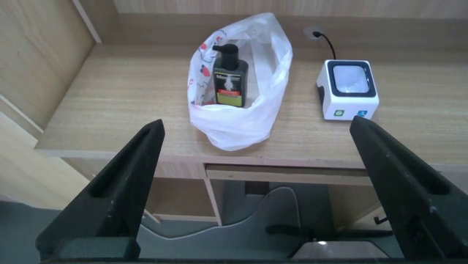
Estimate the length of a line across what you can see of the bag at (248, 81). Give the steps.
Actual span ~ 18.6 cm
Edge pixels: (189, 70), (285, 88)
Span in the image = sqrt((285 - 189)**2 + (88 - 70)**2) = 98 px
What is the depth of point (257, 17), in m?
0.570
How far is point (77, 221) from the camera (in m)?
0.073
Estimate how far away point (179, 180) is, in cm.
105.2
